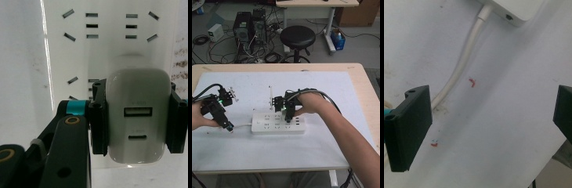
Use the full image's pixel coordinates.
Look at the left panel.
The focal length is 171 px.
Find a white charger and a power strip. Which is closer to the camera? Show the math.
White charger: at (137, 117), depth ≈ 8.8 cm
Power strip: at (110, 43), depth ≈ 11.3 cm
Comparison: 8.8 < 11.3
Closer to the camera: white charger
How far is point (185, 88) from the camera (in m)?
0.159
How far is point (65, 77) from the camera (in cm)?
11.8
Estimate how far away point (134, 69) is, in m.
0.083
